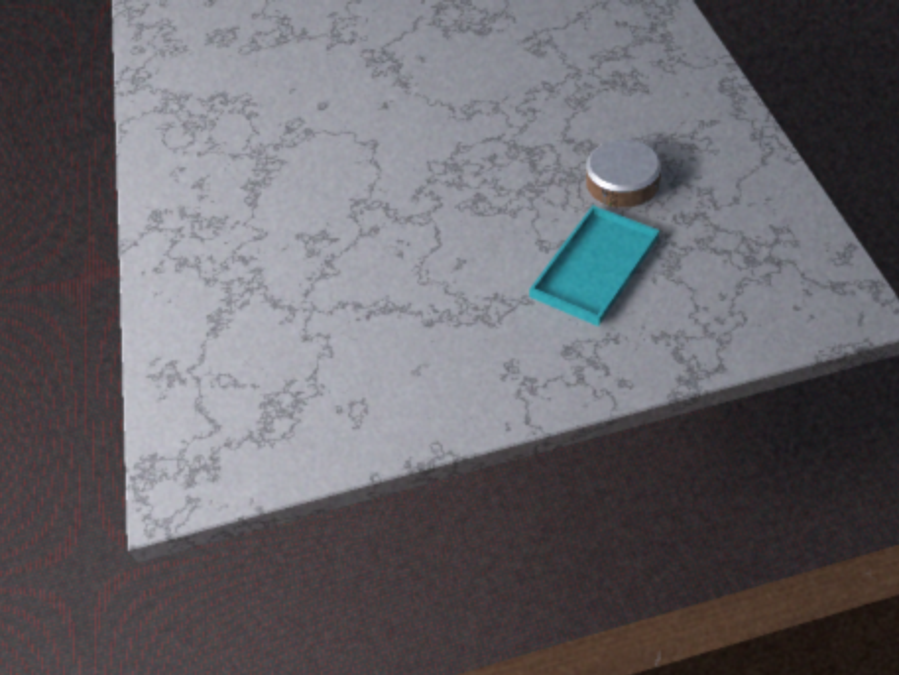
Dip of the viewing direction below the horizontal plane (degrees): 52 degrees
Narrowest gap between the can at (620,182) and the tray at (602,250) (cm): 1.5 cm
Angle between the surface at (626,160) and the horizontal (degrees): 0 degrees
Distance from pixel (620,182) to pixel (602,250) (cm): 8.3 cm
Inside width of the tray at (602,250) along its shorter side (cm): 7.6 cm
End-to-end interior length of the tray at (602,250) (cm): 13.3 cm
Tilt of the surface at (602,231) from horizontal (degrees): 1 degree
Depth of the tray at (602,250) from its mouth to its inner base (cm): 1.0 cm
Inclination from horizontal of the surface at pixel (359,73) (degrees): 0 degrees
